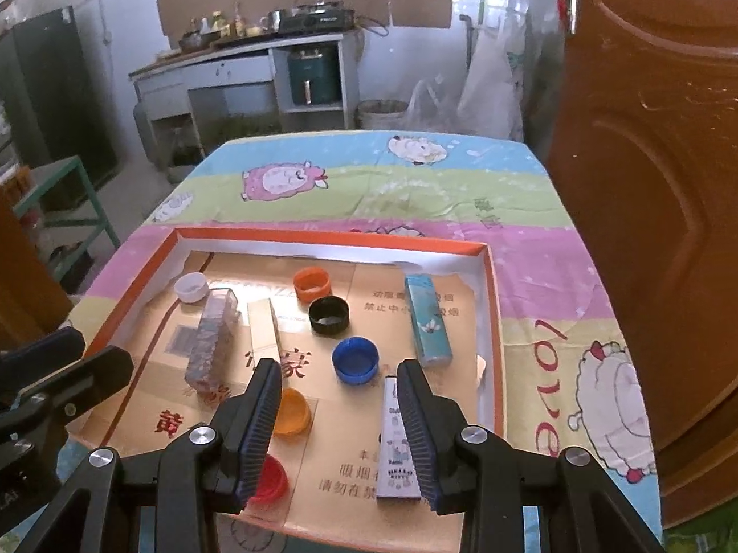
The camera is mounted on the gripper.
Question: Hey, how wide's the blue cap located at (355, 358)?
Answer: 3.0cm or so.

Question: Is the shallow orange-rimmed box nearer the camera than the blue cap located at (355, 358), or is it the reverse?
Answer: The shallow orange-rimmed box is closest.

Question: Checking: how far is the black cap located at (327, 312) from my camera right now?
Answer: About 26.5cm from the camera.

Question: Let's figure out how wide the black cap located at (327, 312) is.
Answer: It's about 3.0cm across.

